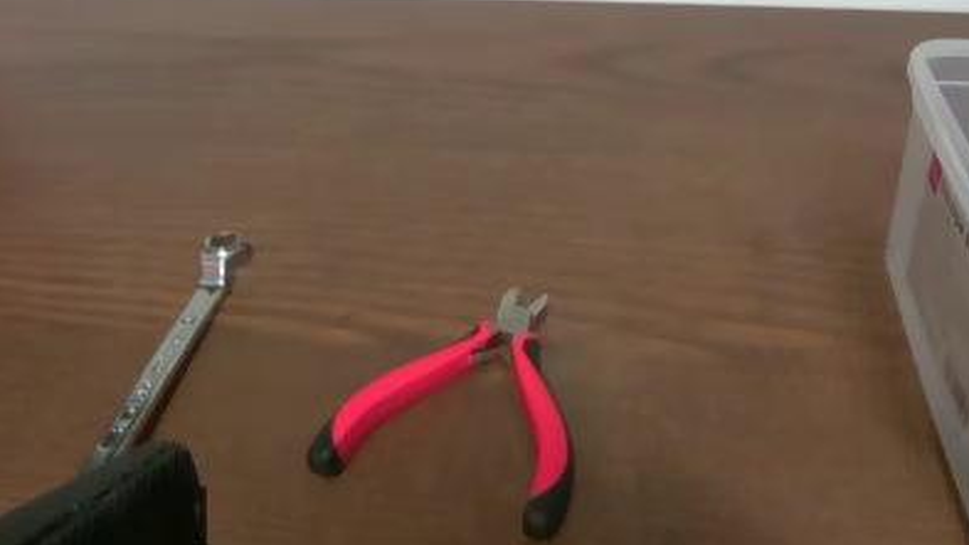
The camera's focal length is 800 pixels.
jaw tips to the slim steel wrench @ (168,368) forward along the approach axis: 16.6 cm.
left or right from the fingertips to the slim steel wrench @ (168,368): Left.
